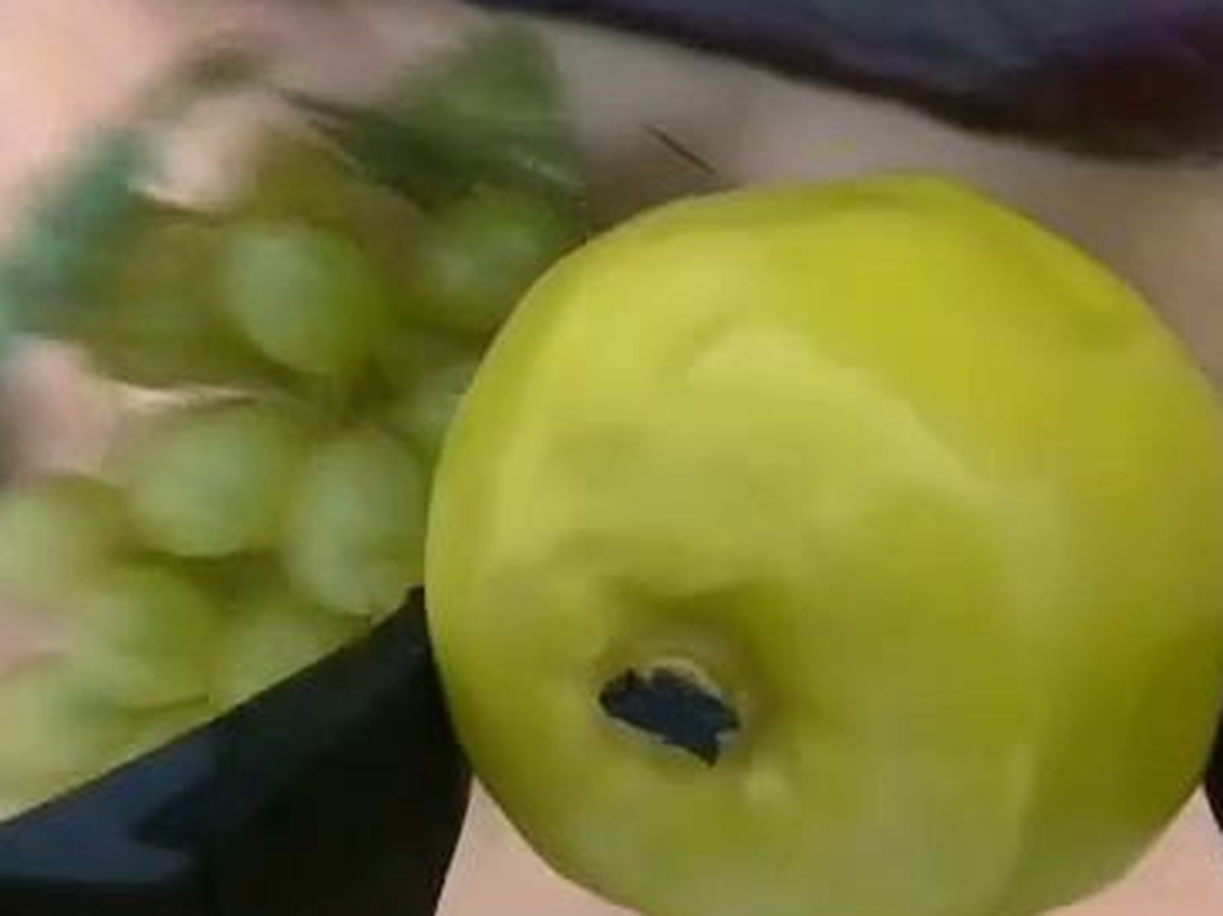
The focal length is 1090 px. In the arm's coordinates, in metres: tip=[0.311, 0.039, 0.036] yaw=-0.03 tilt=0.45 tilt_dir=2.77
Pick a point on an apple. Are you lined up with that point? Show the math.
Apple: at (830, 560)
Going straight down, the gripper lands at: (841, 629)
Gap right in the picture ≈ 0.009 m
Gap up in the picture ≈ 0.017 m
Picture right, in the arm's axes = (cos(yaw), sin(yaw)) = (cos(-0.03), sin(-0.03)) = (1.000, -0.030)
Picture up, in the arm's axes = (-sin(yaw), cos(yaw)) = (0.030, 1.000)
Move = gap right * picture right + gap up * picture up = 0.009 * (1.000, -0.030) + 0.017 * (0.030, 1.000) = (0.010, 0.017) m
Target = tip + move = (0.311, 0.039) + (0.010, 0.017) = (0.321, 0.056) m
Distance to move = sqrt(0.010^2 + 0.017^2) = 0.01972 m
Lined up (within 0.02 m)? 0.01972 < 0.02, so yes
